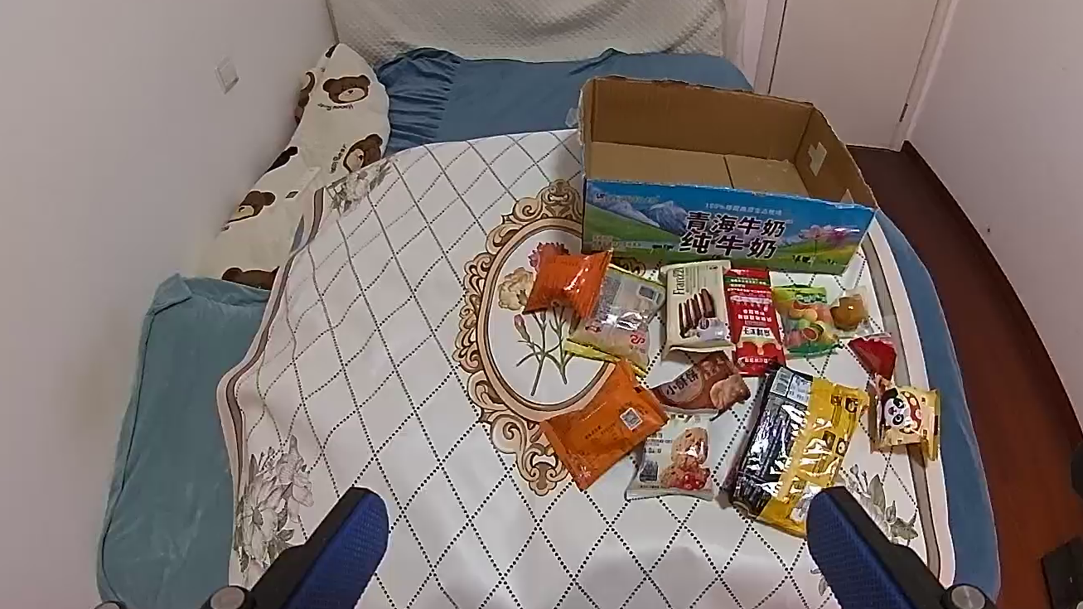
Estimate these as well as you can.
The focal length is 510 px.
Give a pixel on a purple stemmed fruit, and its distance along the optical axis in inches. No purple stemmed fruit visible.
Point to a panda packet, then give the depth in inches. (906, 414), 14.3 inches
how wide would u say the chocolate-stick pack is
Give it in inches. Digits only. 2.0
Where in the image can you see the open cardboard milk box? (726, 193)
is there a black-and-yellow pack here Yes.
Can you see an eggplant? No.
